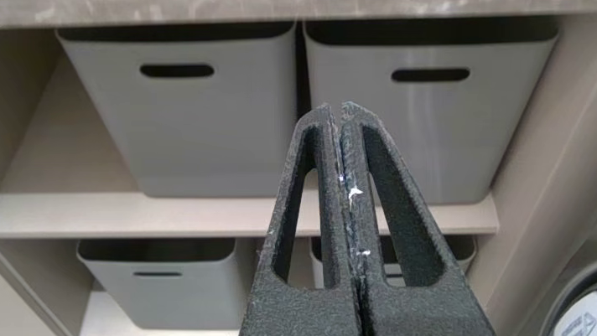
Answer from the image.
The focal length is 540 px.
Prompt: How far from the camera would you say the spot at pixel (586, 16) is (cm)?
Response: Roughly 48.3 centimetres

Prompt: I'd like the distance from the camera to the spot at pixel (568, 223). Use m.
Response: Roughly 0.626 metres

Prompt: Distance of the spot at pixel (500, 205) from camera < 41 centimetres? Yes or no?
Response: No

